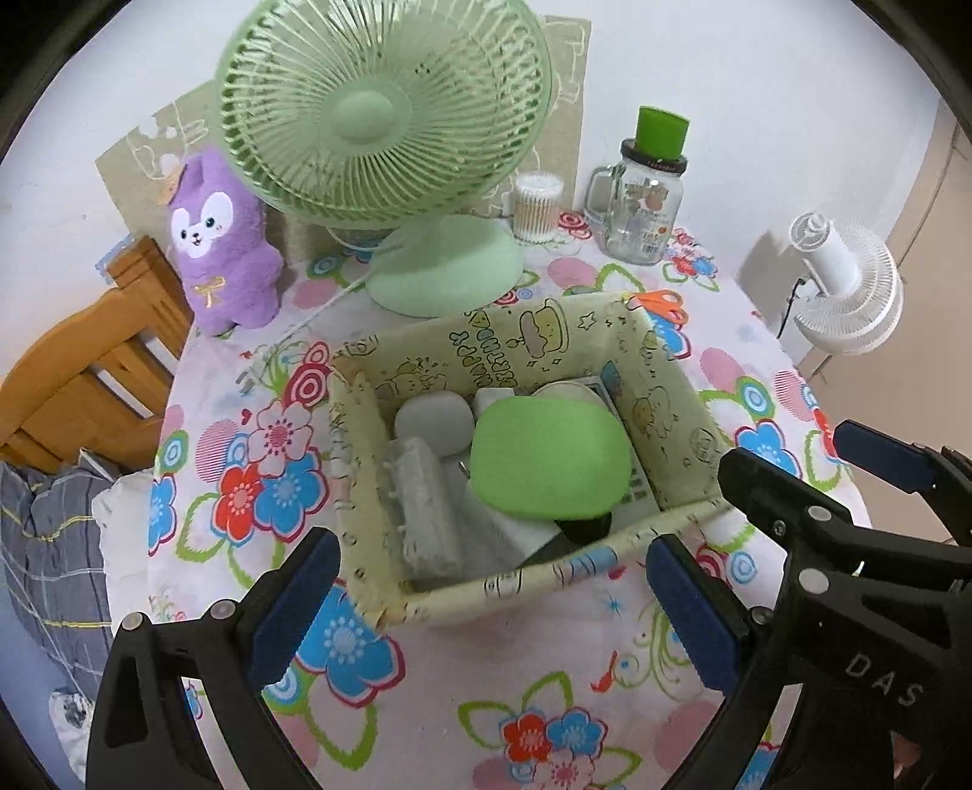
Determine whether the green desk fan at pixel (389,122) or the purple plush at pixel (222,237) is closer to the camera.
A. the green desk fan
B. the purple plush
A. the green desk fan
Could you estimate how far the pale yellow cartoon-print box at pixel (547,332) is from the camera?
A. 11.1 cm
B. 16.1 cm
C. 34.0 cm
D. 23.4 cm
D. 23.4 cm
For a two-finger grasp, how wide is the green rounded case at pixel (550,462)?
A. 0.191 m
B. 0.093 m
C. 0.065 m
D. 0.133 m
B. 0.093 m
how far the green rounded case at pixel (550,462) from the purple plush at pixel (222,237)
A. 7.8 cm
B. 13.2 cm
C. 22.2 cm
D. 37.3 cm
D. 37.3 cm
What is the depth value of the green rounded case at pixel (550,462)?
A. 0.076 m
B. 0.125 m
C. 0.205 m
C. 0.205 m
